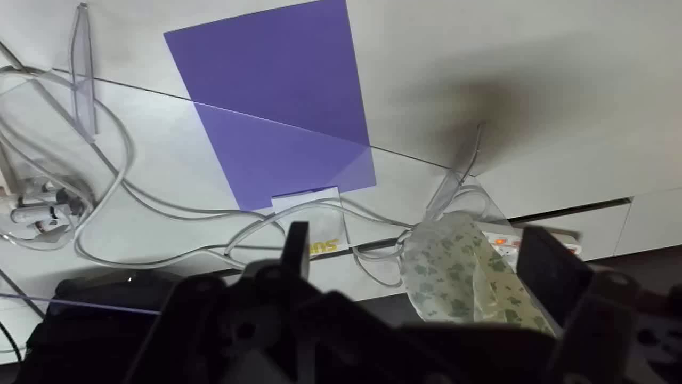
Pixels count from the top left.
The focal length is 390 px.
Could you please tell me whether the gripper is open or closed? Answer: It appears to be open.
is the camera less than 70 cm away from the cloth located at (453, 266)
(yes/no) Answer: yes
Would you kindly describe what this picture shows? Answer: A dark gripper is seen over a pale surface with a purple sheet, a clear panel, tangled light-coloured cables, a power strip with a glowing orange light, and a pale item with a green leafy pattern.
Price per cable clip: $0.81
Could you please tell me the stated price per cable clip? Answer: $0.81
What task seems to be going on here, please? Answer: Possibly handling the green-patterned item.
